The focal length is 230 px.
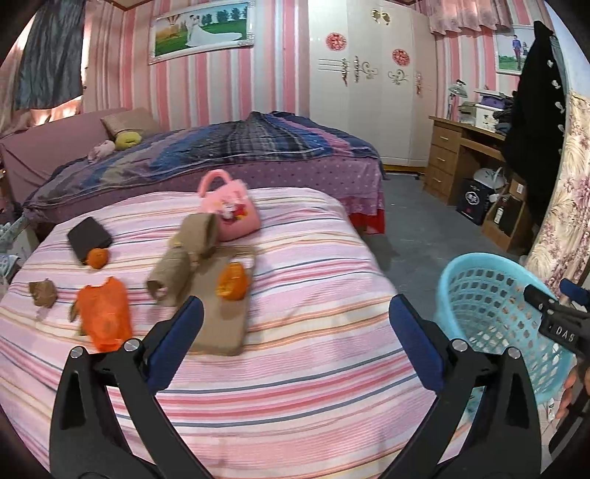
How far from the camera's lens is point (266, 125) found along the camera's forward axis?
1437mm

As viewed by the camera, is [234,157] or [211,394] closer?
[211,394]

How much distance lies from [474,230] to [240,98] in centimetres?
273.0

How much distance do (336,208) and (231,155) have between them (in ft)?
1.923

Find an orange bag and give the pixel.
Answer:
(104, 313)

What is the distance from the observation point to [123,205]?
39.1cm

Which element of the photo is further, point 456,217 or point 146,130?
point 146,130

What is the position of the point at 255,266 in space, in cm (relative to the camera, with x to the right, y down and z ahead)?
(-4.6, 3.8, 26.3)

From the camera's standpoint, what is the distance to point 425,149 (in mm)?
2292

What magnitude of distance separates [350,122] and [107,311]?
94.21 inches

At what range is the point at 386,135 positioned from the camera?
2191mm

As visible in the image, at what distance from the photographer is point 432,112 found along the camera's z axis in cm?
206.9

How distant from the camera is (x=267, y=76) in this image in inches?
87.24

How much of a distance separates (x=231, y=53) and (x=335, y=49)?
1.233 m

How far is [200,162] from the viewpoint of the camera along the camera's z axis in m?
0.803

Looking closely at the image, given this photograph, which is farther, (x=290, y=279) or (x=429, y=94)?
(x=429, y=94)

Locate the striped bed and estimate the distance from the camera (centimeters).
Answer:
(295, 386), 14.5 centimeters

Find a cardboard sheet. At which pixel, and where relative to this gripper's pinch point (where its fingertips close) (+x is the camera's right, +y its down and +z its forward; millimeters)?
(221, 323), offset (-68, 48, 64)

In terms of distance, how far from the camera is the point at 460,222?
55.69 inches

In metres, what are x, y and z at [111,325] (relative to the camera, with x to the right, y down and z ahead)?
(-0.172, 0.085, 0.150)
